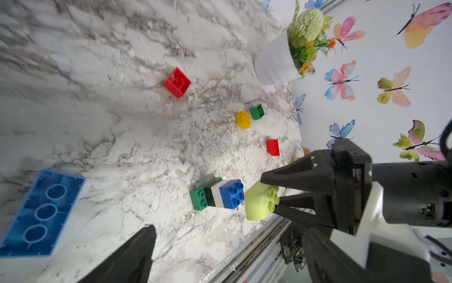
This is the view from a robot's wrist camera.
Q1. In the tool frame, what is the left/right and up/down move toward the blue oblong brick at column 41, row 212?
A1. 16.2 cm to the left and 2.4 cm down.

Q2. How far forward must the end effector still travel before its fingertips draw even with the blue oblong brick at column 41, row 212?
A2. About 3.6 cm.

